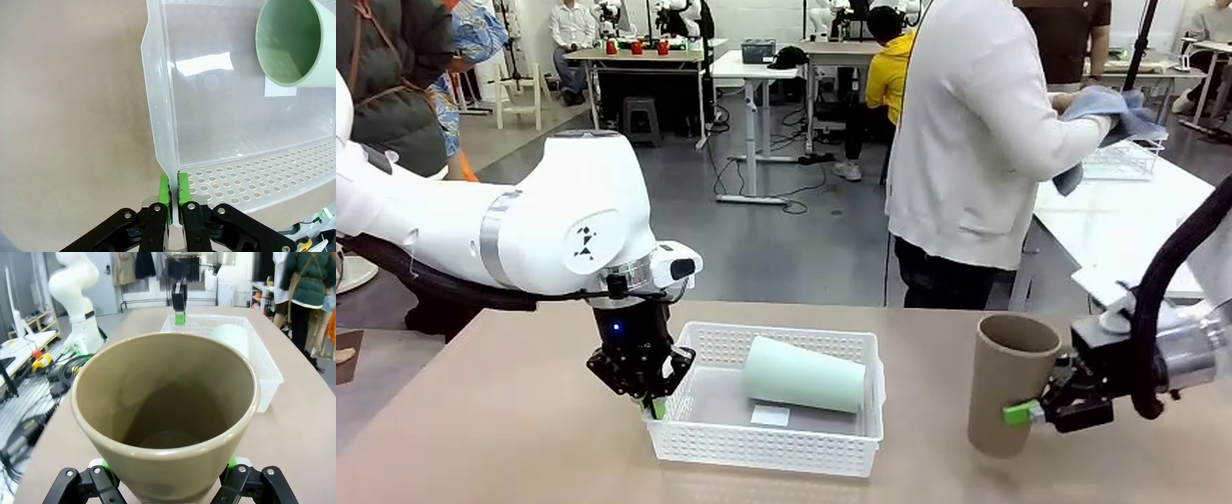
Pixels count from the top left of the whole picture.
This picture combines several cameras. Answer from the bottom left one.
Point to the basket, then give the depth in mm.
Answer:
[262,364], 326 mm

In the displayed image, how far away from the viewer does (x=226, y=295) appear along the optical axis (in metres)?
3.21

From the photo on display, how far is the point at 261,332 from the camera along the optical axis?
55.7 cm

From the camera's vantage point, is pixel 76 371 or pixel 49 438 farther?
pixel 76 371

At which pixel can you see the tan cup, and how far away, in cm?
(165, 409), 14.1 cm

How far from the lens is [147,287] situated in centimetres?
344.4

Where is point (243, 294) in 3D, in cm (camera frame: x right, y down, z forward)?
(144.3, -176.2, 323.4)

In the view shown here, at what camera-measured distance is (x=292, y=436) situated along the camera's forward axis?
24.9 cm

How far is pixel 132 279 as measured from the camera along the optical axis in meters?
3.24

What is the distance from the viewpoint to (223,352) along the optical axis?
0.10 m

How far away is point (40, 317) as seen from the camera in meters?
2.33

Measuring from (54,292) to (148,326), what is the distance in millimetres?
386

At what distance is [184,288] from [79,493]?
0.44 m

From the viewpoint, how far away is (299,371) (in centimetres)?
38.2

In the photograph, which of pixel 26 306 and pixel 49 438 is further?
pixel 26 306

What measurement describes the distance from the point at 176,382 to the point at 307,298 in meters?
1.69

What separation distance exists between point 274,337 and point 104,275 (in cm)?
346.0

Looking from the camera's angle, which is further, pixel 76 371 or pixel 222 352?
pixel 76 371

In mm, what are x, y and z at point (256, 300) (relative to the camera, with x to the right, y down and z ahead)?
(1345, -1298, 2532)
